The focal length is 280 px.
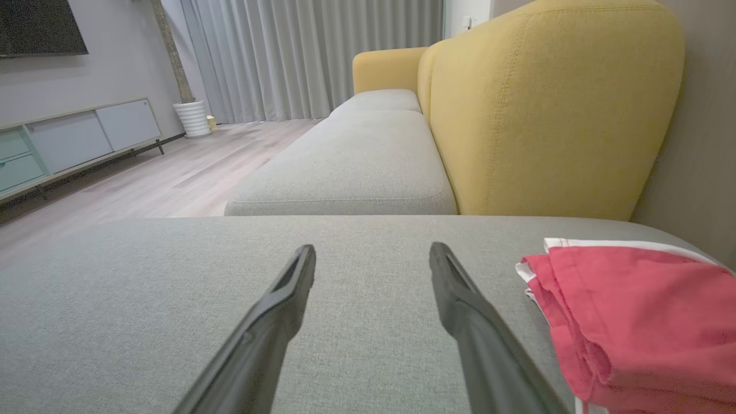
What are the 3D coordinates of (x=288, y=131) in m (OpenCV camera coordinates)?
(-0.860, -1.064, 3.050)

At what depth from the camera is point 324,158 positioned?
0.774 m

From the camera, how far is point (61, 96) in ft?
6.565

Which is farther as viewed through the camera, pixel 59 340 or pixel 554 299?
pixel 59 340

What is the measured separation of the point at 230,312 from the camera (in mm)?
285

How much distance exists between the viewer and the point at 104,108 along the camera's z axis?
201.6cm

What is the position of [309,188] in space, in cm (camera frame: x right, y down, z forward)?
(-13.9, -9.7, 66.0)

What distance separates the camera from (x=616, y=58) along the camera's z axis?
398 mm

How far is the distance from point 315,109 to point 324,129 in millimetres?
2808

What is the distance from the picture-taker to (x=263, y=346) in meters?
0.068

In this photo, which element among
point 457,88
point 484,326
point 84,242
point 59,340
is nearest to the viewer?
point 484,326

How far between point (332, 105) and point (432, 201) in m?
3.433

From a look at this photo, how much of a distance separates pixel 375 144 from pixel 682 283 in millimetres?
770

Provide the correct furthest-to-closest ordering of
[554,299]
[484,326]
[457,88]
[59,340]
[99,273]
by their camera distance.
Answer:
[457,88], [99,273], [59,340], [554,299], [484,326]

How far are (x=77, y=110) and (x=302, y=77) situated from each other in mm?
2293

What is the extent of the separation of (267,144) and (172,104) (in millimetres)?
1400

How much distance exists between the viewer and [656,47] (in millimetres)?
390

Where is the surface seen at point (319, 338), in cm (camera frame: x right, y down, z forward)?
(-4.3, 9.7, 25.2)

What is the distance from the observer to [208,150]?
2585 mm

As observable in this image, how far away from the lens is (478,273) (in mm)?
312

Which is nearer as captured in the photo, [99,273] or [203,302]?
[203,302]

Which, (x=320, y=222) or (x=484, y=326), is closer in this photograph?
(x=484, y=326)

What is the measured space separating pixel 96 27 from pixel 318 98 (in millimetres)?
2143
